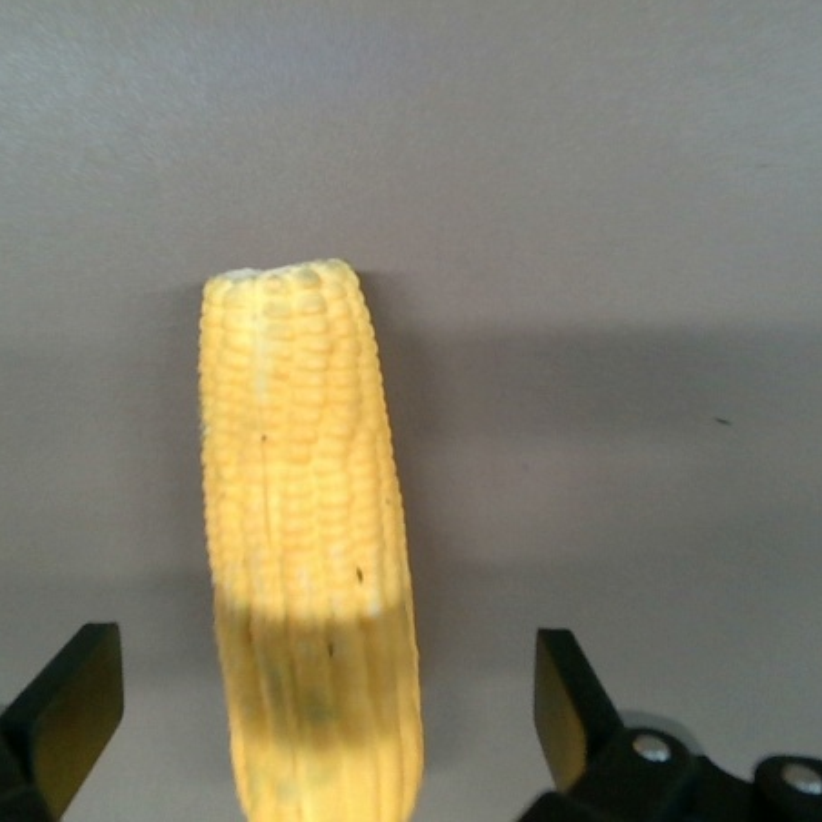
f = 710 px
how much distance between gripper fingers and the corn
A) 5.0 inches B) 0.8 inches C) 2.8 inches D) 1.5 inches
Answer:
D
